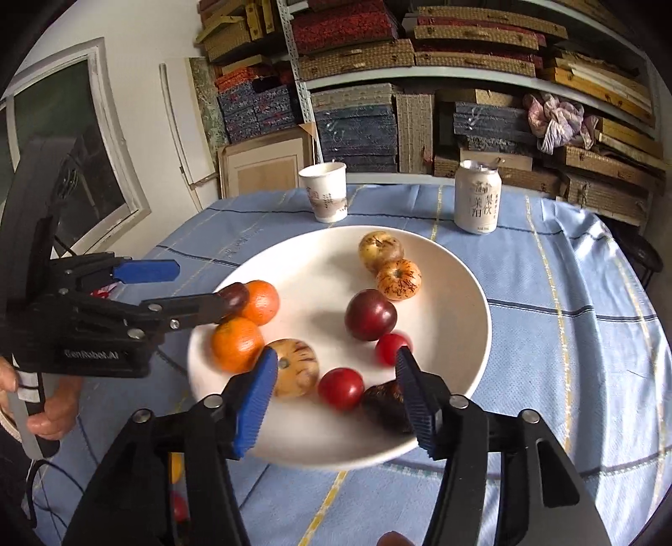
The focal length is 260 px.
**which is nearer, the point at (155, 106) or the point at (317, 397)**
The point at (317, 397)

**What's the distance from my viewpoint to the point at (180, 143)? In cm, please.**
Approximately 109.5cm

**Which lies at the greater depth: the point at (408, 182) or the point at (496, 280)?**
The point at (408, 182)

